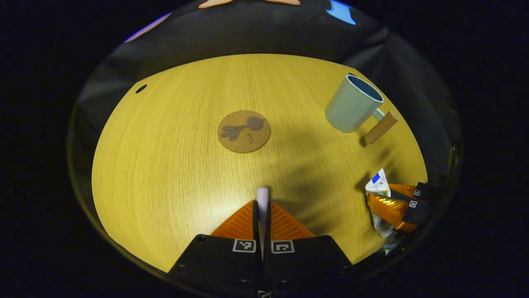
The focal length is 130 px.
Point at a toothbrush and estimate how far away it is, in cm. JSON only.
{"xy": [263, 198], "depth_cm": 14.2}
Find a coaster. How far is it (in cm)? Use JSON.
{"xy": [244, 131], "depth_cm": 20.9}
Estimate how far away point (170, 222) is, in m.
0.136
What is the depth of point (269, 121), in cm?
22.3
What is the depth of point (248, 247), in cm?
6.2
